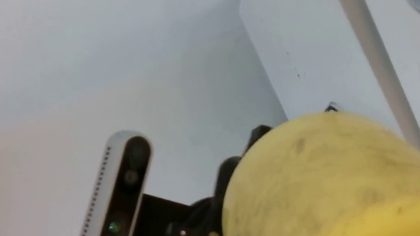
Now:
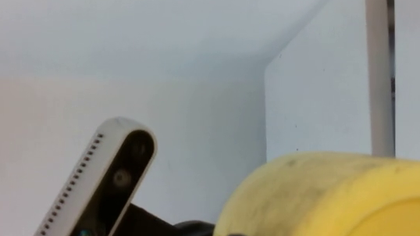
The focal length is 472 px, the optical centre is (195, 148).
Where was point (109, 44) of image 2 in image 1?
[88, 62]
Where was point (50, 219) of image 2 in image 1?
moved
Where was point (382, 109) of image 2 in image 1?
[361, 8]
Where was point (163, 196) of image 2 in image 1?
[201, 178]
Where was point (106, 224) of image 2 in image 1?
moved
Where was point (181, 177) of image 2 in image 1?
[210, 153]
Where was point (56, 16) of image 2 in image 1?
[26, 60]
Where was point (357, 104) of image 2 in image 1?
[336, 14]
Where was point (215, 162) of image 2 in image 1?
[235, 125]
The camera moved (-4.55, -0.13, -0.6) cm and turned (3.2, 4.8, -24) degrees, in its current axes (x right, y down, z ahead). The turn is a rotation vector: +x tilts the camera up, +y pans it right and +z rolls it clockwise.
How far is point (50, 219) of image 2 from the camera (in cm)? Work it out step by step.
Same point in image 1: it moved, so can't triangulate
Depth ≈ 20.4 cm
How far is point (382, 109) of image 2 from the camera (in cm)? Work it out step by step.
Same point in image 1: (361, 8)
Lens distortion: small
Without the rotation = (361, 8) rotated by (-3.2, -4.8, 24) degrees = (352, 107)
Parallax in x = 352 - 382 = -30 px
Pixels from centre = 352 - 195 = 157 px
Depth = (focal length * move right - pixels from centre * move ahead) / parallax = (472 * (-4.55) - 157 * (-0.6)) / (-30) = (-2147.6 - (-94.2)) / (-30) = -2053.4 / (-30) = 68.4 cm
